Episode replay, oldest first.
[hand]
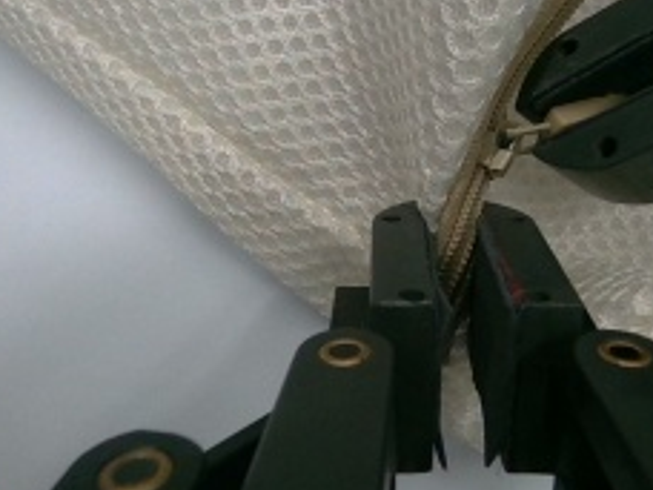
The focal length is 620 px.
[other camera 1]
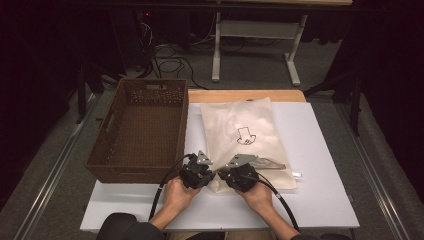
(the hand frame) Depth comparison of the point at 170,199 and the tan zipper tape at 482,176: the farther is the point at 170,199.
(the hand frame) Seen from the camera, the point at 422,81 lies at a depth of 3.6 in.
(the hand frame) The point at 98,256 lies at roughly 5.3 in from the camera.
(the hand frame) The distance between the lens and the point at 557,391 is 2.8 in.
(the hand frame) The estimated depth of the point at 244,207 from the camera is 4.3 in.
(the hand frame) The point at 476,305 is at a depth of 3.5 in.
